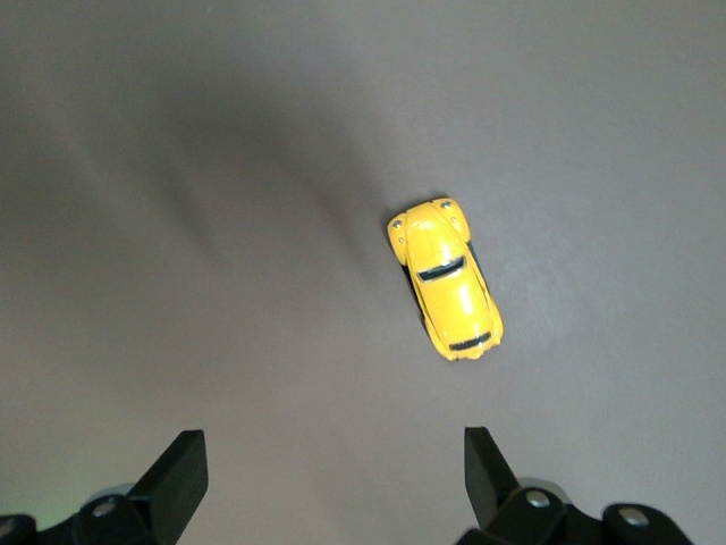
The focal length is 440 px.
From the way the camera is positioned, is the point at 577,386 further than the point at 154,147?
Yes

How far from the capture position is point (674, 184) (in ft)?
0.848

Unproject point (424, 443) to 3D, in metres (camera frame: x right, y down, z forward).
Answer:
(0.042, 0.121, 0.313)

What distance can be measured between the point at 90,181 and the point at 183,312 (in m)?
0.103

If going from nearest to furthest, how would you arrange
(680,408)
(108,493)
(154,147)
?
1. (154,147)
2. (680,408)
3. (108,493)

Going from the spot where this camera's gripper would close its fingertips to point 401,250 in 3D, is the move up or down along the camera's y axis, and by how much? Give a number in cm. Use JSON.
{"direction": "up", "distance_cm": 7.3}

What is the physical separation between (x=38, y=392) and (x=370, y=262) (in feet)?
0.880

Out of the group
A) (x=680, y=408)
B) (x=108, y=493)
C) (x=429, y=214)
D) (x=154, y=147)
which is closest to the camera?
(x=429, y=214)

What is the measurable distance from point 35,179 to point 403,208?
23.8 centimetres

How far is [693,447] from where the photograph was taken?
0.301 metres

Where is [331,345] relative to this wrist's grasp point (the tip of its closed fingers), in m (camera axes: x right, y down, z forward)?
(-0.012, -0.011, 0.135)

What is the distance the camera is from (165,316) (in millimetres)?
301

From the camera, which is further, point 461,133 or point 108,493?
point 108,493

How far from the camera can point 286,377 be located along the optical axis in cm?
30.7

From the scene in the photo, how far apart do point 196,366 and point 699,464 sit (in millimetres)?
359

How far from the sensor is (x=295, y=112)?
0.262m

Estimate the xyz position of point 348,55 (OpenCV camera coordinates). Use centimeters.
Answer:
(-1.0, -12.6, 25.2)

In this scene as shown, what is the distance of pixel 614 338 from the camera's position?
11.22 inches

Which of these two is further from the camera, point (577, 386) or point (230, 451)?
point (230, 451)

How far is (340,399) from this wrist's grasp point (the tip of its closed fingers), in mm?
147

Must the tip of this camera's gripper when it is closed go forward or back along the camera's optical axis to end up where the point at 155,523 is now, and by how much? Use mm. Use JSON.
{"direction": "back", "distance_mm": 51}

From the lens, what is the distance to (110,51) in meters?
0.259

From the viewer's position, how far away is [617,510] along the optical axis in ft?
0.323

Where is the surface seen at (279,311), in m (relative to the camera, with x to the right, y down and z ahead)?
(-0.058, 0.025, 0.295)

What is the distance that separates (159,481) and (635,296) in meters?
0.281

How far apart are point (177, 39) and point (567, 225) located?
0.258 meters

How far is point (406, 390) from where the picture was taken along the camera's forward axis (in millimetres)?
303
